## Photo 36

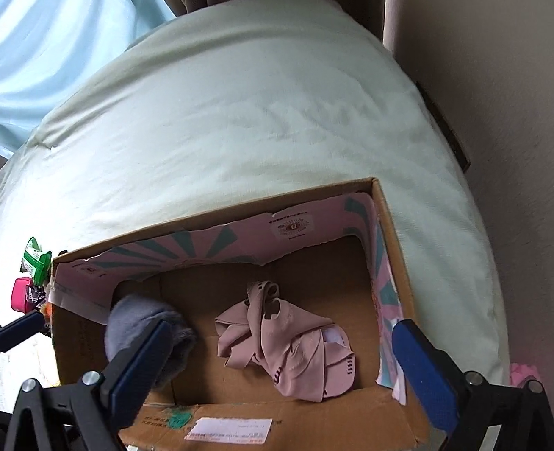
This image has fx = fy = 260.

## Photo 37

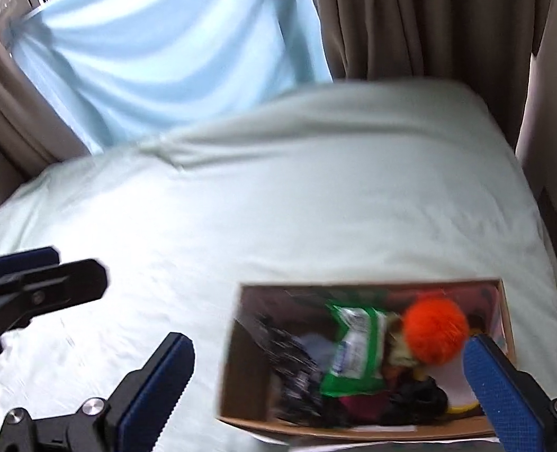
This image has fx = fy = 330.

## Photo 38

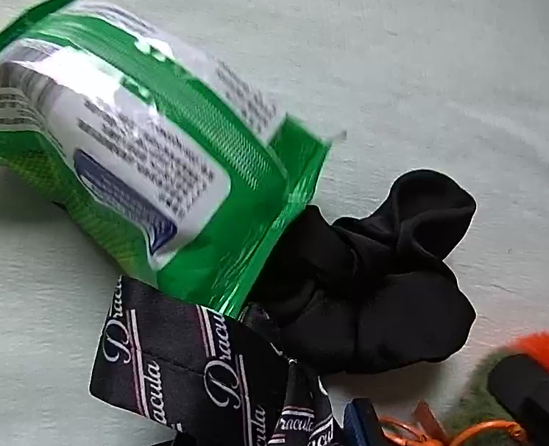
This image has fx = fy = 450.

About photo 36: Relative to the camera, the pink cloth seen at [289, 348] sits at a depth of 179 mm.
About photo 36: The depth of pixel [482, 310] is 173 mm.
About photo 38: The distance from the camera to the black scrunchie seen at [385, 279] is 126 mm.
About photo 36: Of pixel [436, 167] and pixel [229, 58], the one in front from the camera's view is pixel [436, 167].
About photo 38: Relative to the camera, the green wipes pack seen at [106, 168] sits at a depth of 95 mm.
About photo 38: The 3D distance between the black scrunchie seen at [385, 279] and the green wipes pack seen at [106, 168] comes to 80 mm.
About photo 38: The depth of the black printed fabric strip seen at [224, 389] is 80 mm.
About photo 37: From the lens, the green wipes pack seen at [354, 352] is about 285 mm away.
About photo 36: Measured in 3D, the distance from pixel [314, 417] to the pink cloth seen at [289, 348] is 58 mm.
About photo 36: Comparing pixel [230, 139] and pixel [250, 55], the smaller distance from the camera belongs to pixel [230, 139].
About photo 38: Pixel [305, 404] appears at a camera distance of 91 mm.
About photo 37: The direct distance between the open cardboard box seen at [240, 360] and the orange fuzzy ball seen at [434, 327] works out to 219 mm.
